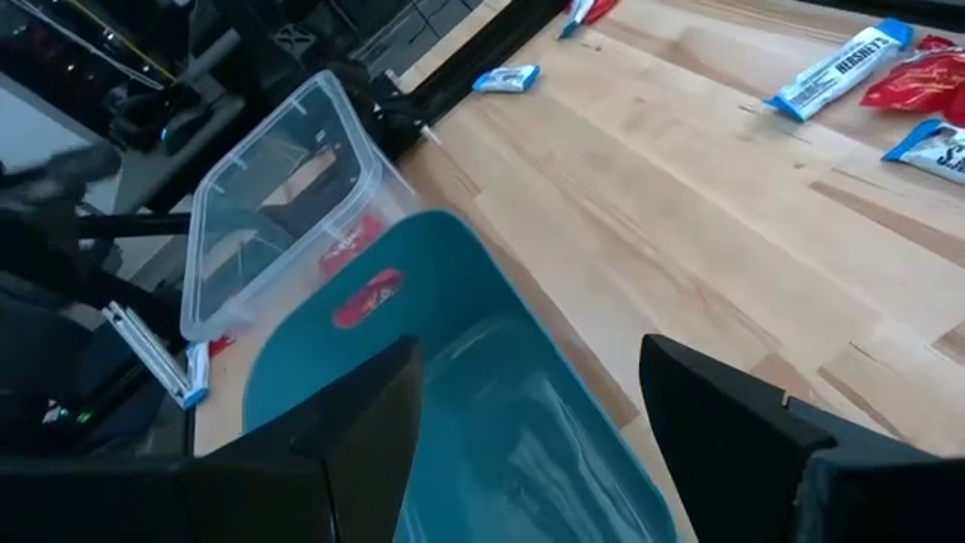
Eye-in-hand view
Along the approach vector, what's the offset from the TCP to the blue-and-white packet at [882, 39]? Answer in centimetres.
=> 26
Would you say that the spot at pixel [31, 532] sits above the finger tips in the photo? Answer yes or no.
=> no
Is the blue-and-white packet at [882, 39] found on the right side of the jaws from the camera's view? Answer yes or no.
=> yes
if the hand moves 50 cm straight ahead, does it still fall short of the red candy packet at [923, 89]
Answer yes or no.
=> no
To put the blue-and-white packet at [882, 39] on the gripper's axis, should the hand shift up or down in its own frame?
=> up
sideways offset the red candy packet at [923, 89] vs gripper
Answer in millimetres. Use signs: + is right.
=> +255
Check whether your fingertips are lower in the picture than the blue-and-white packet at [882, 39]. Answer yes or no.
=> yes
